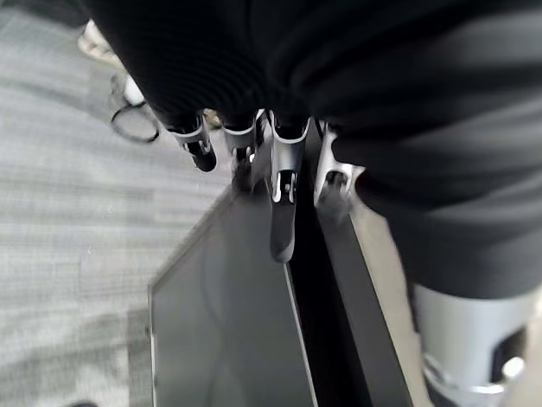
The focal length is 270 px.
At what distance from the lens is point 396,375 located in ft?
0.363

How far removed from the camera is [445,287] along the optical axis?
59 mm

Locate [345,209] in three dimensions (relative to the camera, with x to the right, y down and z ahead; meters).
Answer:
(0.037, 0.003, 0.135)

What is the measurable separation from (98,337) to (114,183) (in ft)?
1.163

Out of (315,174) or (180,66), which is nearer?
(180,66)

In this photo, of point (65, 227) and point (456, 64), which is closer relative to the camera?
point (456, 64)

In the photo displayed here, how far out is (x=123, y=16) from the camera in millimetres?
61

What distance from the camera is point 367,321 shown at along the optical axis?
0.123 m

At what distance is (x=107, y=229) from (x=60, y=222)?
0.290ft

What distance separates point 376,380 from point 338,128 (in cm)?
11.4

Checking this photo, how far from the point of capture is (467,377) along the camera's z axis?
0.209ft

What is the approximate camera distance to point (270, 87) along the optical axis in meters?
0.071

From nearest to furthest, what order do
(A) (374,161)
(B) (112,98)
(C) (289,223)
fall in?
(A) (374,161) → (C) (289,223) → (B) (112,98)

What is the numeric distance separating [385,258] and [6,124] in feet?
2.706

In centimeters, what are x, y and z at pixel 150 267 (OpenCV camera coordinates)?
(-28.9, 15.4, 64.7)

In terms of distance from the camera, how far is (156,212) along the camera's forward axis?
710 millimetres

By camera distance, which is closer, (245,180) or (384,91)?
(384,91)

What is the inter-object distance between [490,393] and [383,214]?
0.173 ft

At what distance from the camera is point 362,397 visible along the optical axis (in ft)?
0.394

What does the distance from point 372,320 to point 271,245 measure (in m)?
0.059

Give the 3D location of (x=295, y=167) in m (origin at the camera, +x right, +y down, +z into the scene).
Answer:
(0.012, -0.018, 0.136)

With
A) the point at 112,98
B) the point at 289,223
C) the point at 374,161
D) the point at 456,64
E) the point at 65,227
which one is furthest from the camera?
the point at 112,98

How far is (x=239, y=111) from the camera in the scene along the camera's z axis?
0.280ft
